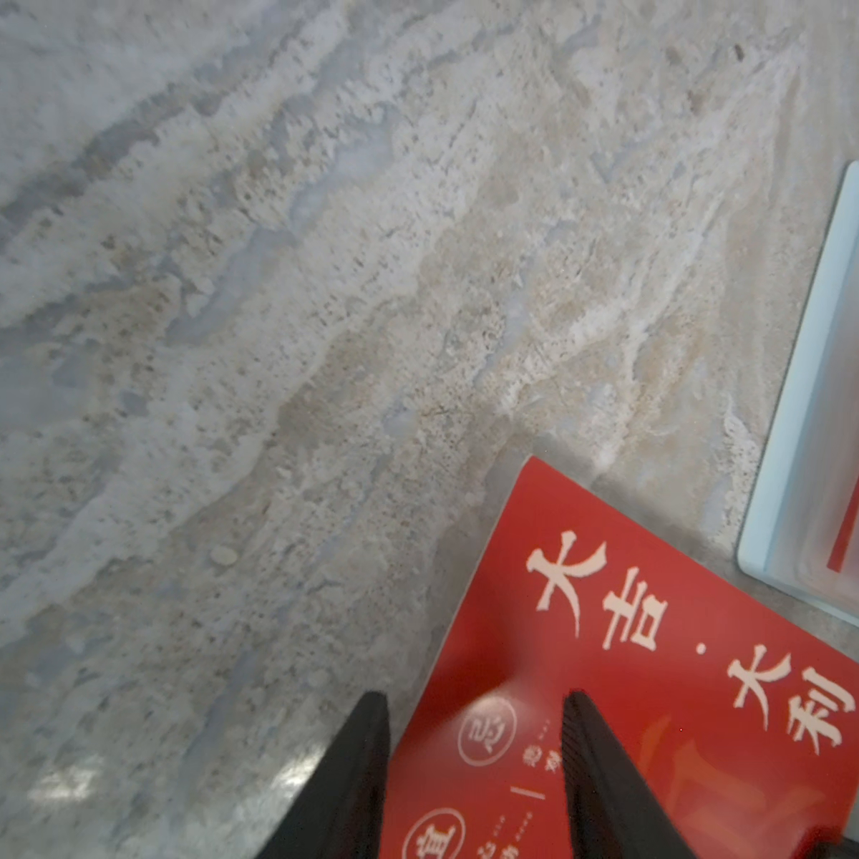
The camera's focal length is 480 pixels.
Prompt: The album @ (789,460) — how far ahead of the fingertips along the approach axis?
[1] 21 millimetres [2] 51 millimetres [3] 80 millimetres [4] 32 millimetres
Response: 3

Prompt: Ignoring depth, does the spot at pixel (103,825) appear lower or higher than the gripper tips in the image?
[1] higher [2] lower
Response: 2

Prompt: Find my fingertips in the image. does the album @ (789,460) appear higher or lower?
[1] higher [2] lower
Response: 1

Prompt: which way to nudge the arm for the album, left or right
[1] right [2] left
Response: 1

